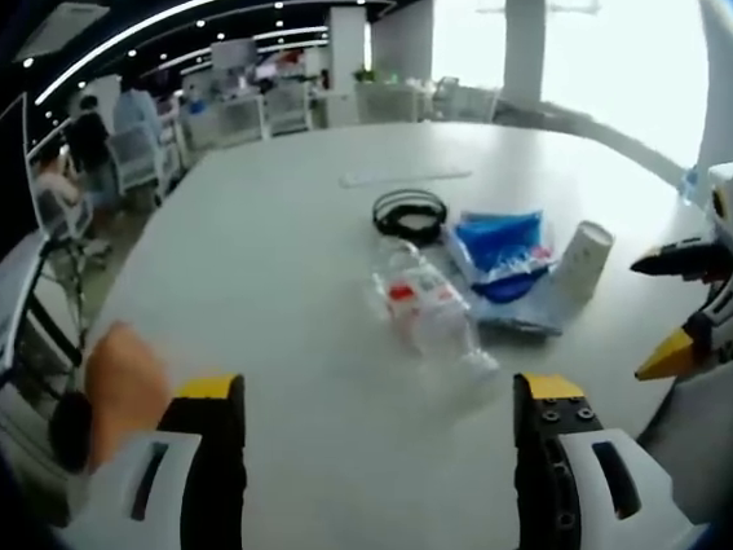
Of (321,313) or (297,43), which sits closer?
(321,313)

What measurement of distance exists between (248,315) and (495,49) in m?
3.630

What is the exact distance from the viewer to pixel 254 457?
16.7 centimetres

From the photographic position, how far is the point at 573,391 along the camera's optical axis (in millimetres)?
77

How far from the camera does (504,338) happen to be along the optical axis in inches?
9.58

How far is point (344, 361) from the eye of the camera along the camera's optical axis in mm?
237

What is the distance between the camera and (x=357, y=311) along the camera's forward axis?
281 mm

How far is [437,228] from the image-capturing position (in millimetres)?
361

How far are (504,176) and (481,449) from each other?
0.593m

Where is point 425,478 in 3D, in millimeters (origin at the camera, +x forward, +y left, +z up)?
(155, -41, -147)

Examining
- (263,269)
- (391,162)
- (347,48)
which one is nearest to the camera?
(263,269)

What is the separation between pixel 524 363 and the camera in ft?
0.720

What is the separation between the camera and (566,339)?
9.06 inches

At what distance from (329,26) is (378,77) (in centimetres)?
237.5

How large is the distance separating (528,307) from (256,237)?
14.92 inches

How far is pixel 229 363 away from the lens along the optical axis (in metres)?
0.233

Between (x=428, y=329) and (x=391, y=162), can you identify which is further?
(x=391, y=162)

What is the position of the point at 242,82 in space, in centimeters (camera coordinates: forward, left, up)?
(230.7, 143.6, 214.4)

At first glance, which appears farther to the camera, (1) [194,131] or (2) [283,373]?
(1) [194,131]

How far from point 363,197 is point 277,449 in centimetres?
41.4

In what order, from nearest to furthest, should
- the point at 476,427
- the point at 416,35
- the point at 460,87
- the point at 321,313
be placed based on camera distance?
the point at 476,427 → the point at 321,313 → the point at 460,87 → the point at 416,35

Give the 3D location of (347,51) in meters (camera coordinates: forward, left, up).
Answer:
(3.848, 0.408, 4.128)

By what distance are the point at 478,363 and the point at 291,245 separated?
0.942 feet
